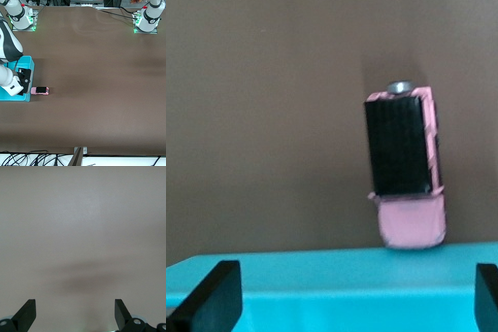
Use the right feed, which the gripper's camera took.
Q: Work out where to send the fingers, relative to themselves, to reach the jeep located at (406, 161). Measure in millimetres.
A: Travel 25 millimetres right, 22 millimetres up and 118 millimetres forward.
